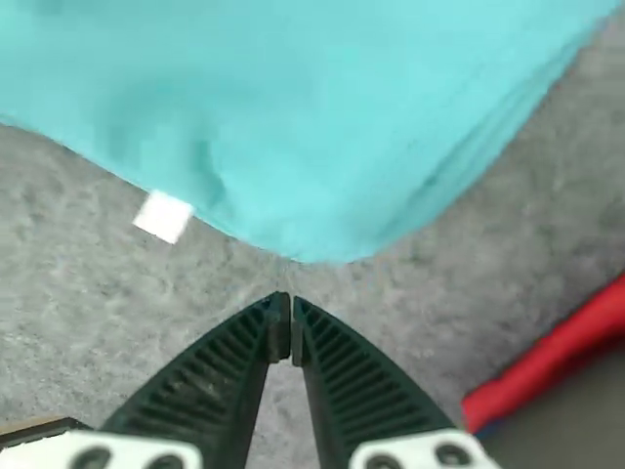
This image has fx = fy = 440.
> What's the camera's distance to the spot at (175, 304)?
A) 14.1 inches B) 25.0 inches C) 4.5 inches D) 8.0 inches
D) 8.0 inches
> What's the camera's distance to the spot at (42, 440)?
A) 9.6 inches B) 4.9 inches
A) 9.6 inches
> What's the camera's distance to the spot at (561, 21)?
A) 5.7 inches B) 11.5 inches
A) 5.7 inches
